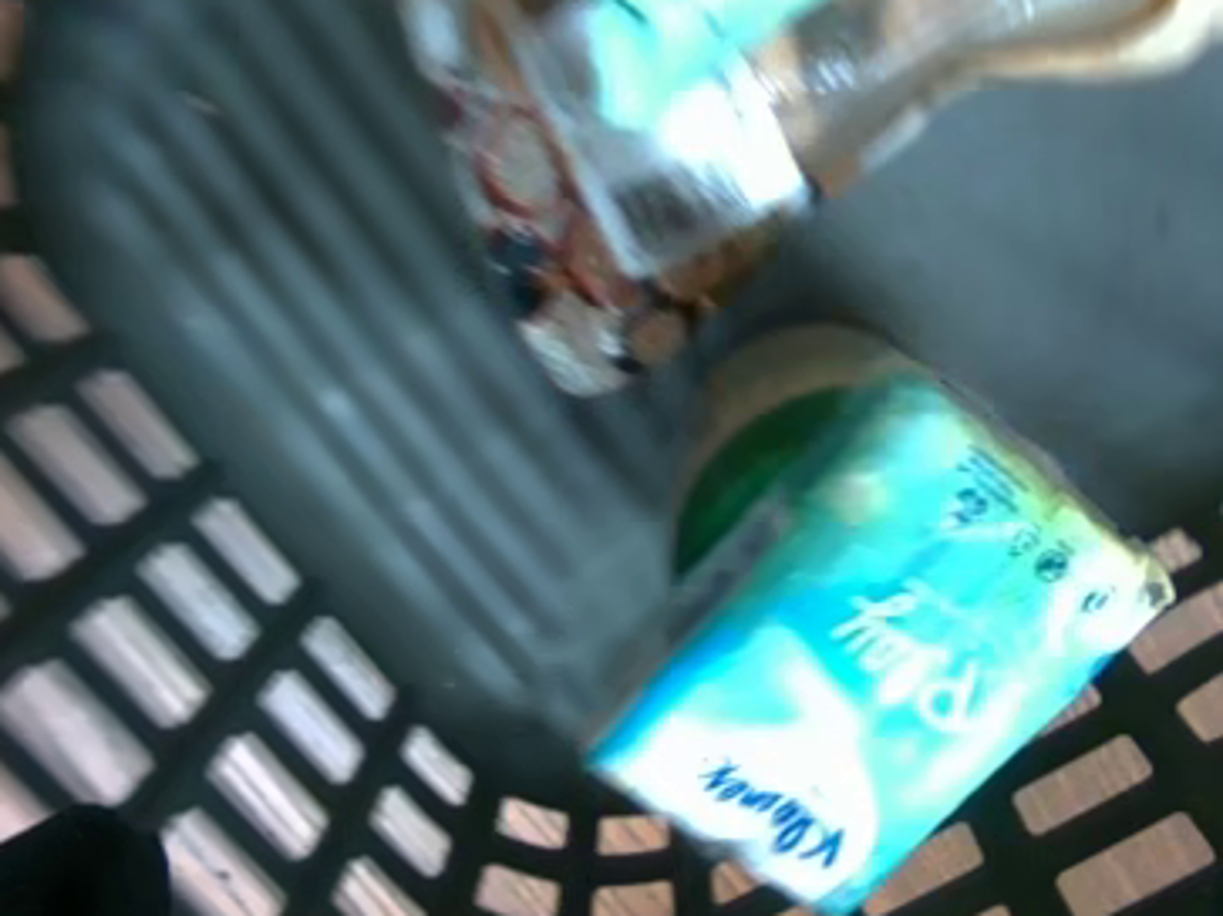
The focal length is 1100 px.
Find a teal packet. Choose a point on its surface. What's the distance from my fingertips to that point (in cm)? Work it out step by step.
Where the fingertips would meet: at (664, 871), depth: about 9.5 cm
Teal packet: at (914, 597), depth: about 15.0 cm
Ahead = object depth - fingertip depth = 15.0 - 9.5 = 5.5 cm
Right of the fingertips: about 3.4 cm
Down from the fingertips: about -1.8 cm
Distance = sqrt(ahead^2 + right^2 + down^2) = sqrt(5.5^2 + 3.4^2 + (-1.8)^2) = 6.7 cm
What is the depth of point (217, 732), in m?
0.206
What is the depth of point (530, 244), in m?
0.218
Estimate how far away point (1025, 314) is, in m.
0.250
